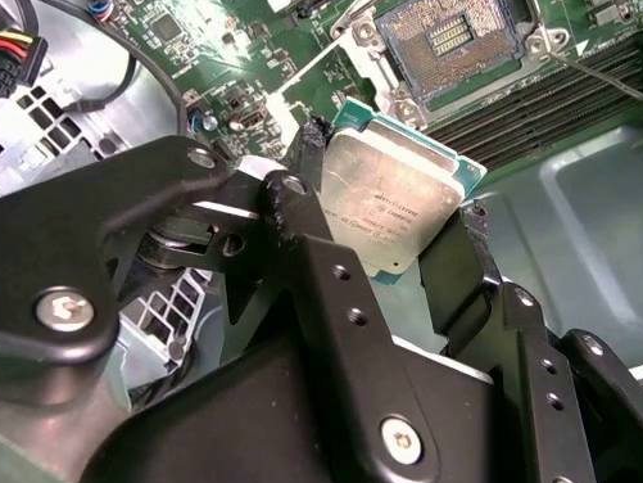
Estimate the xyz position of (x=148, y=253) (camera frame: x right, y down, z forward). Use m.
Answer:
(-0.036, 0.002, 0.107)

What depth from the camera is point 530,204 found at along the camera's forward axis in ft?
0.874

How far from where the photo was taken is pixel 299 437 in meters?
0.067

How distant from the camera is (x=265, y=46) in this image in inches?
10.08

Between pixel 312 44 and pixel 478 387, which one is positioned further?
pixel 312 44

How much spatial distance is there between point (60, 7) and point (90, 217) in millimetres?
209

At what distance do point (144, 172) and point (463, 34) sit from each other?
200 mm

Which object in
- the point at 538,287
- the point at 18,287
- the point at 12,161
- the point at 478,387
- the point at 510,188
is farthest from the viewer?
the point at 510,188

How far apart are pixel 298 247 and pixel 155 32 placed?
0.210 metres

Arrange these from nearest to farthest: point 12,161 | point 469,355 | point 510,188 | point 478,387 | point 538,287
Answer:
point 478,387 < point 469,355 < point 538,287 < point 12,161 < point 510,188

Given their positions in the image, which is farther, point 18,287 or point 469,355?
point 469,355

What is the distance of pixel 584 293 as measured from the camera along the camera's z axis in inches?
8.27

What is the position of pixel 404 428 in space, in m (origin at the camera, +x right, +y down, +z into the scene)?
(0.011, 0.024, 0.065)

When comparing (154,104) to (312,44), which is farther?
(154,104)

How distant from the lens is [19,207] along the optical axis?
7.5cm

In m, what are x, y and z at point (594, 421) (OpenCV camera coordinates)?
(0.055, 0.036, 0.100)

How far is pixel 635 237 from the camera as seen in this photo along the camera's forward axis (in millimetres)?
220

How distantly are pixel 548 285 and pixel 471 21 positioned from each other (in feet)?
0.429

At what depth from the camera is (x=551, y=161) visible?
0.282m

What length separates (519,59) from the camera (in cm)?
24.8

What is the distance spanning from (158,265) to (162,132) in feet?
0.711

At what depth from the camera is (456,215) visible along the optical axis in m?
0.145

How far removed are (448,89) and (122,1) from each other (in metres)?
0.168
